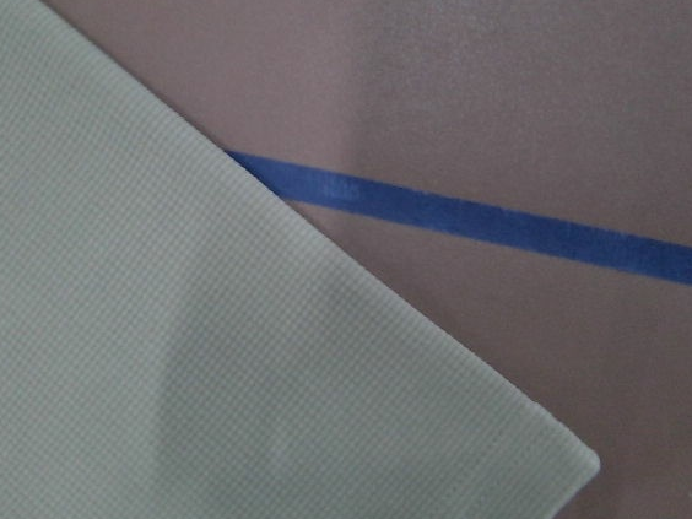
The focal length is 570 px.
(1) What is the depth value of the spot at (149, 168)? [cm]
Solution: ~16.2 centimetres
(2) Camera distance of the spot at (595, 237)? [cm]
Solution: ~15.2 centimetres
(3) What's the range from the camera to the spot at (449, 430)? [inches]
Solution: ~6.1 inches
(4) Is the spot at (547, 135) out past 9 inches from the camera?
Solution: no
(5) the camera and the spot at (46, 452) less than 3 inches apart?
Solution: no
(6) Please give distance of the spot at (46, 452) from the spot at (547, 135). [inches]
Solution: ~6.6 inches
